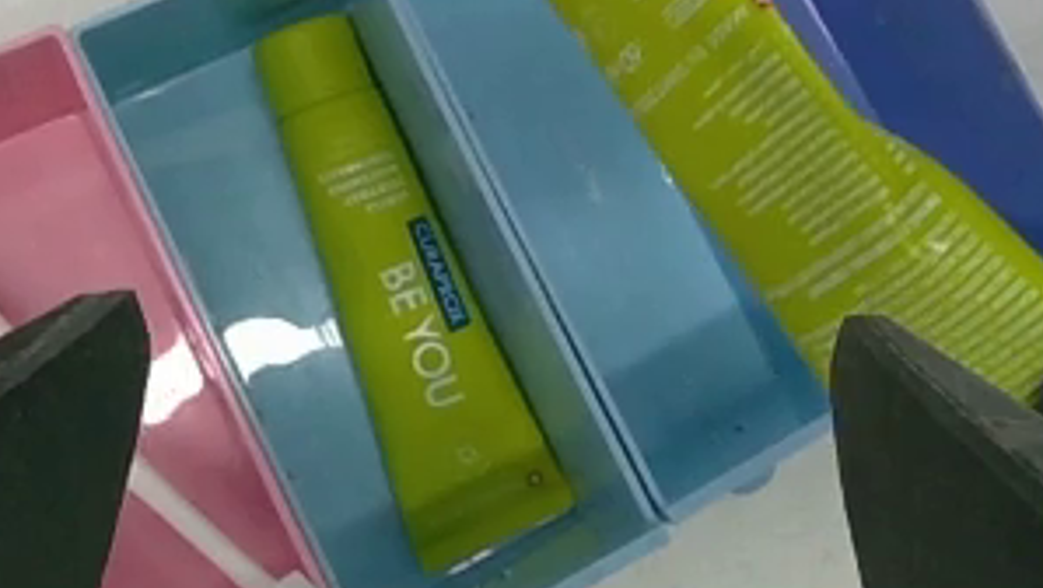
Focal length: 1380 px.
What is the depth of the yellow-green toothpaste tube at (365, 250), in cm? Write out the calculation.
True size ≈ 14.9 cm
Edges: (265, 39), (503, 542)
Size in the image = √((503 − 265)² + (542 − 39)²) = 556 px
Depth = focal length × true size ÷ size in the image = 1380 × 14.9 ÷ 556 = 37.0 cm
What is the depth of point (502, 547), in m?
0.373
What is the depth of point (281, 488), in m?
0.304
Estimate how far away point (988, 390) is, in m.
0.117
